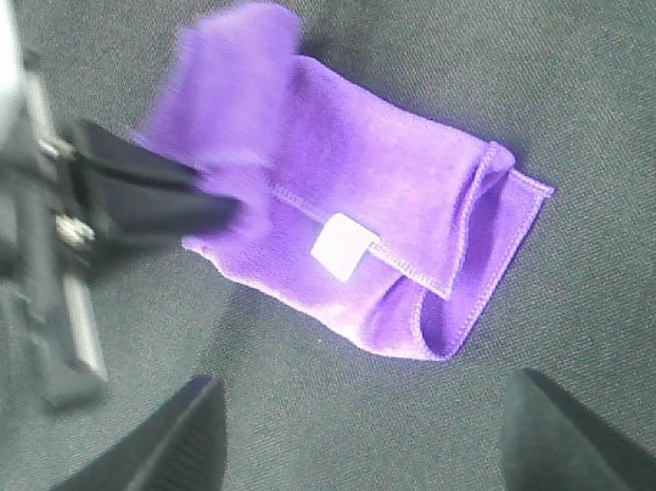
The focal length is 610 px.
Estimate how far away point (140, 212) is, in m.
0.242
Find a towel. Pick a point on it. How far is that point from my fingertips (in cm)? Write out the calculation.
Where the fingertips would meet: at (361, 417), depth ≈ 12.0 cm
Towel: at (373, 232), depth ≈ 29.5 cm
Forward = object depth − fingertip depth = 29.5 − 12.0 = 17.5 cm
Right of the fingertips ≈ 0.6 cm
Down from the fingertips ≈ -4.4 cm
Total distance = √(forward² + right² + down²) = √(17.5² + 0.6² + (-4.4)²) = 18.1 cm
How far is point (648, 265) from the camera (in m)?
0.281
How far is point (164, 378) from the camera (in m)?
0.350
